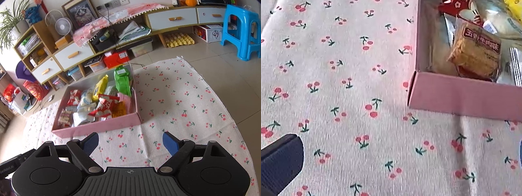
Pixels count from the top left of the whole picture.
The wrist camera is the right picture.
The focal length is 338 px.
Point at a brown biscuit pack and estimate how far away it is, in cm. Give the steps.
Position in the image: (475, 48)
Opposite edges: (451, 45), (500, 56)
Size in pixels = √((500 − 451)² + (56 − 45)²) = 50 px
Real size ≈ 4.2 cm
Distance = focal length × real size ÷ size in pixels = 338 × 4.2 ÷ 50 = 28.4 cm
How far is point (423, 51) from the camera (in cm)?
27.9
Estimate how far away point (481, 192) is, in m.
0.234
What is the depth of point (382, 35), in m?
0.336
